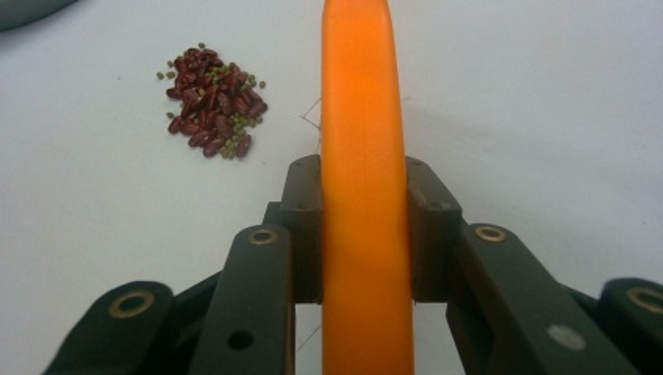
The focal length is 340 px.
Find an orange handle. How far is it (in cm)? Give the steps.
Position in the image: (366, 303)
Edges: (322, 187), (405, 187)
Apparent size = 405 − 322 = 83 px
Real size ≈ 2.0 cm
Distance = focal length × real size ÷ apparent size = 340 × 2.0 ÷ 83 = 8.2 cm
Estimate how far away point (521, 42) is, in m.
0.226
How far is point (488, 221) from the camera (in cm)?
17.3
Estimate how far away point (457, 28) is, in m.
0.240
